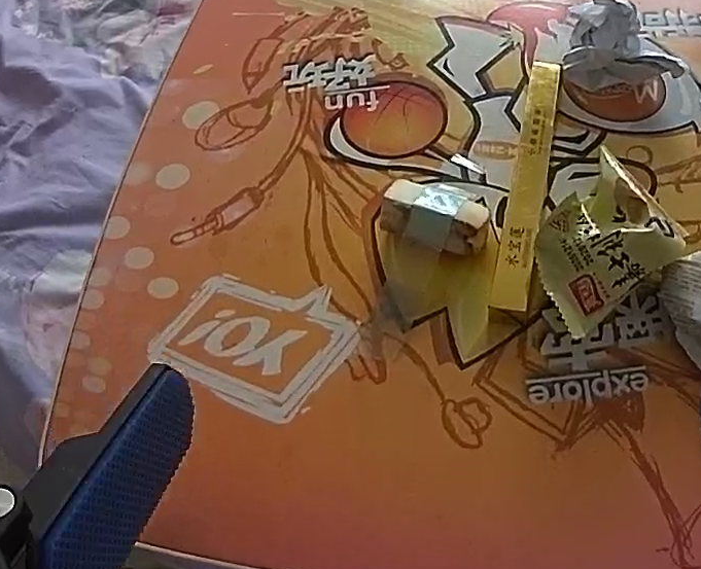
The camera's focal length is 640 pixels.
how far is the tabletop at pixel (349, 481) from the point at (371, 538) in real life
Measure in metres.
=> 0.027 m
